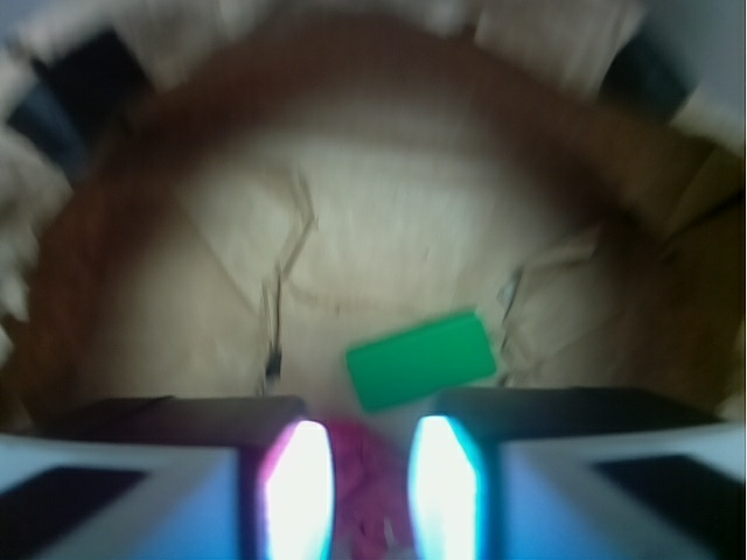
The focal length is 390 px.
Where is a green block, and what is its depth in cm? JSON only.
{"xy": [416, 362], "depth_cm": 16.6}
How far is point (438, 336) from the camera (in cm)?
16.5
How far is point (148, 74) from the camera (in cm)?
10.2
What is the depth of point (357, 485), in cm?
17.3
